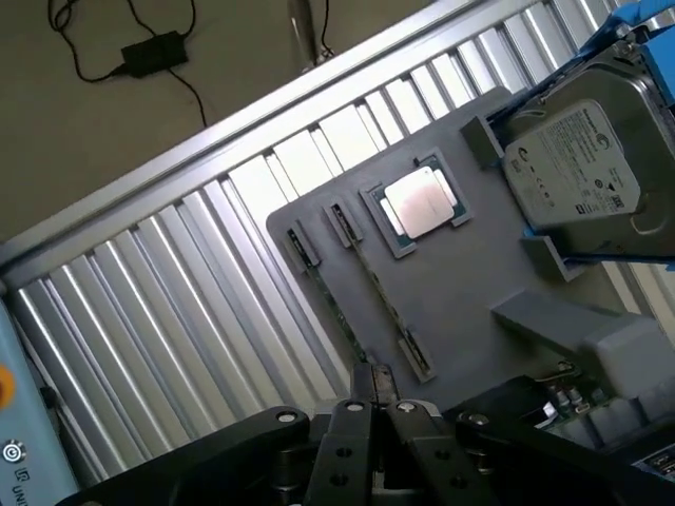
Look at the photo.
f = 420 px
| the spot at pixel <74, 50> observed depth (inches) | 46 |
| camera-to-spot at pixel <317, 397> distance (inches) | 13 |
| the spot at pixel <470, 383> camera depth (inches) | 12 |
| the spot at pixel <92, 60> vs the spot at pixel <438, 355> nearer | spot at pixel <438, 355> |
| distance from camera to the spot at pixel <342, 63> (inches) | 12 |
